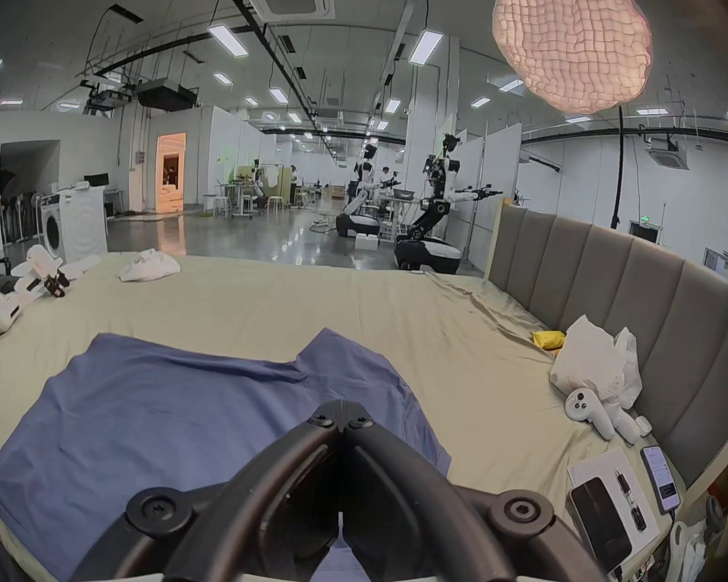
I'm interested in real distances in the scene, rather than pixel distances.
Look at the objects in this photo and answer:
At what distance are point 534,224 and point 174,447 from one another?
111.0 cm

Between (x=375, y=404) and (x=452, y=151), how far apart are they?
2.80 m

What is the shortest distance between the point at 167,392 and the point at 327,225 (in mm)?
4705

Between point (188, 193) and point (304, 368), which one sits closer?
point (304, 368)

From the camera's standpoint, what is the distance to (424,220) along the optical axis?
8.650 feet

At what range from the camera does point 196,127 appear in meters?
5.03

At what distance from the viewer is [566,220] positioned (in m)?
0.65

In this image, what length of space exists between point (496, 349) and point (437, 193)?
231.3cm

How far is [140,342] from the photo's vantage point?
0.40 m

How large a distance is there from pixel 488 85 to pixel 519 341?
7666 millimetres

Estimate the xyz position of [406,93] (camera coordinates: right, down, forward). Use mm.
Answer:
(1167, -4980, 5415)

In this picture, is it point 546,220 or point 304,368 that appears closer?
point 304,368

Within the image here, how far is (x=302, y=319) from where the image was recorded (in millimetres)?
616

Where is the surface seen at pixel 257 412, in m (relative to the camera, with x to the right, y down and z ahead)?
(-0.152, 0.178, 0.336)

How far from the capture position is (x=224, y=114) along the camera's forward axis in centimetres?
536.0

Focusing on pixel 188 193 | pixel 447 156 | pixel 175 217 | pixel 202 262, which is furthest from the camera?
pixel 188 193

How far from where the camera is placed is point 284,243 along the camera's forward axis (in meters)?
3.56

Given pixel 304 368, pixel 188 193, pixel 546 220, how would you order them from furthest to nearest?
pixel 188 193 > pixel 546 220 > pixel 304 368

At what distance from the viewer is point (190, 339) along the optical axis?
459 millimetres

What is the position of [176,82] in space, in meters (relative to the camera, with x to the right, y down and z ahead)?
(-4.410, -5.079, 3.875)

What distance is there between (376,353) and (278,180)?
6.79 meters

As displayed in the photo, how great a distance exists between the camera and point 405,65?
4.76 meters

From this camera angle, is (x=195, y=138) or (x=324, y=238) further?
(x=195, y=138)
